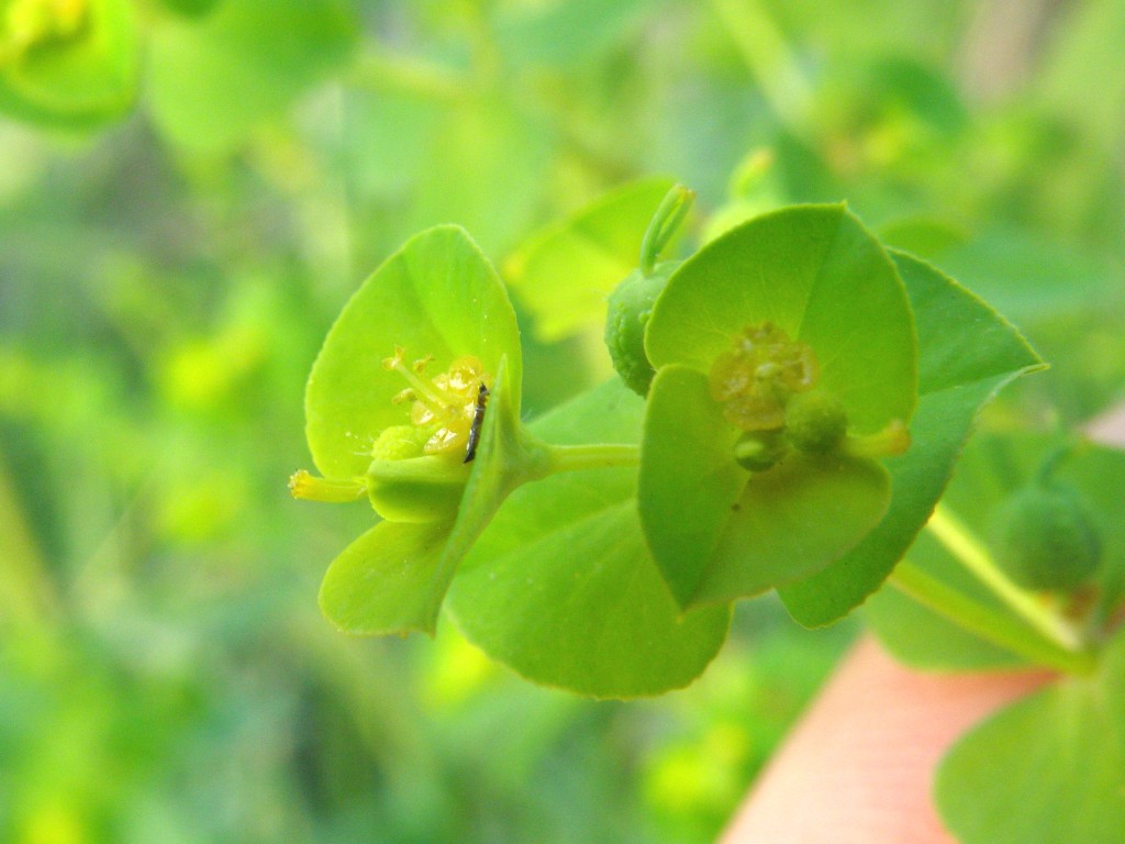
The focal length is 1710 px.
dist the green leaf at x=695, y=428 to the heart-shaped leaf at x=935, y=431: 0.7 centimetres
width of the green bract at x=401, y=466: 0.6 centimetres
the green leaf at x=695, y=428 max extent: 1.1 centimetres
